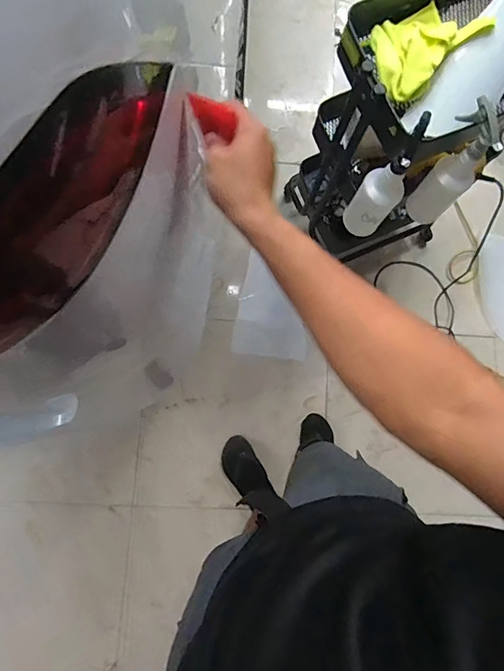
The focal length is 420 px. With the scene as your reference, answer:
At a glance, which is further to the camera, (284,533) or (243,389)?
(243,389)

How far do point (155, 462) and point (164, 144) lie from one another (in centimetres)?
93.9

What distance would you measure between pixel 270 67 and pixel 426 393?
5.829 feet

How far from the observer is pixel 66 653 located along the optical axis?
1.29m

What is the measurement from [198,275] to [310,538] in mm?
1047

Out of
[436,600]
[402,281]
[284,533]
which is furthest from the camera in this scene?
[402,281]

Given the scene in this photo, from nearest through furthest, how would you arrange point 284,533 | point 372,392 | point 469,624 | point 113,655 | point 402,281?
point 469,624 → point 372,392 → point 284,533 → point 113,655 → point 402,281

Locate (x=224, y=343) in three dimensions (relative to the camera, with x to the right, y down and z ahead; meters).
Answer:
(-0.089, 0.026, 1.387)

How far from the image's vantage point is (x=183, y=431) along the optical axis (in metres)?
1.34

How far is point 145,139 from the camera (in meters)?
0.39

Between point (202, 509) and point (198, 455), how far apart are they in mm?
158

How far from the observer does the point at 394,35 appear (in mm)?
793

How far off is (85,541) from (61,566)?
0.10 m

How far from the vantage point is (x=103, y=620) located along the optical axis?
1.29 meters

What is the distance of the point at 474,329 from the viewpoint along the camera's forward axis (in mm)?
1466

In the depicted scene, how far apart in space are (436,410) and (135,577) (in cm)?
126.2

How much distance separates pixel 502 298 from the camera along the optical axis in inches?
57.18

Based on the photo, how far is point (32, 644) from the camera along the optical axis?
130.4cm

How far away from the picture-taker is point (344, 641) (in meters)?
0.27

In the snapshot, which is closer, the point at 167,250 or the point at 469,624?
the point at 469,624

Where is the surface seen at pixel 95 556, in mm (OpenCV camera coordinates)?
(-467, 660, 1312)

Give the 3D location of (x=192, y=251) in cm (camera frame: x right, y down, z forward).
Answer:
(-18.5, -26.7, 133.0)

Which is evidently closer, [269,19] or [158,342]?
[158,342]
